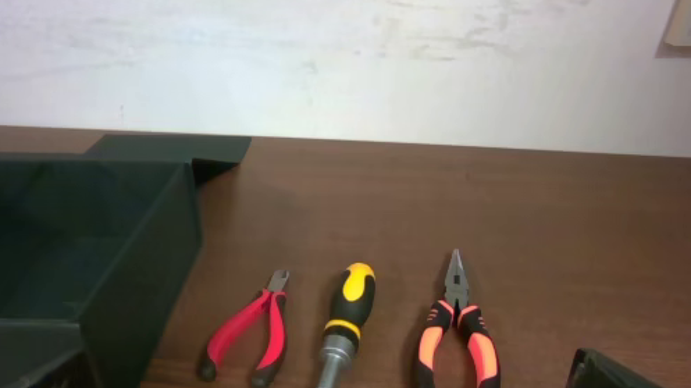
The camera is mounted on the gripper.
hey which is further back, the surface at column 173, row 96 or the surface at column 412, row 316 The surface at column 173, row 96
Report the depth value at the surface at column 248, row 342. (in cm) 30.9 centimeters
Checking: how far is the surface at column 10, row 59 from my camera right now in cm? 58.9 centimeters
